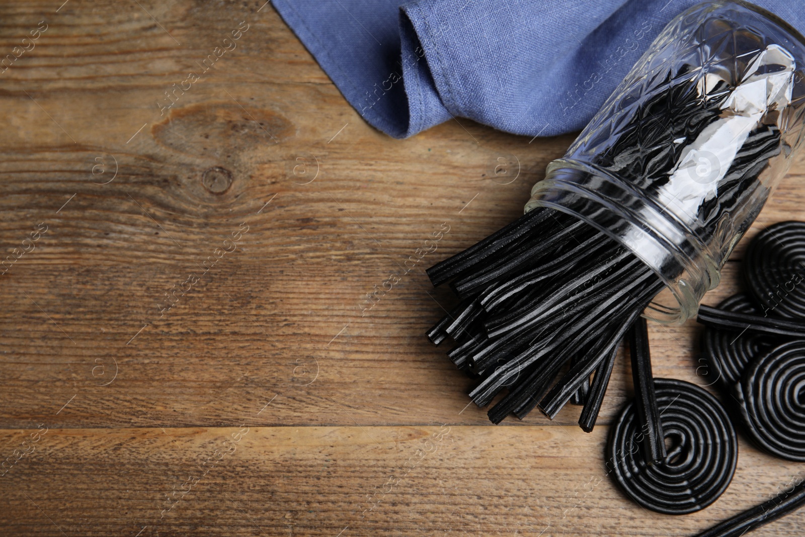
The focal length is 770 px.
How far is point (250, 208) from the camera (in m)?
0.37
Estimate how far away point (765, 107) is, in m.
0.33
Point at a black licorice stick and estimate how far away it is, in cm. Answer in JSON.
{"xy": [646, 393], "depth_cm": 34.1}
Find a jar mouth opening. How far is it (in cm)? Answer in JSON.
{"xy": [604, 207], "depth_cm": 32.0}
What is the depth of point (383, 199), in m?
0.37
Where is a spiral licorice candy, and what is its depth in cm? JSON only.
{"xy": [685, 452], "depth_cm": 34.5}
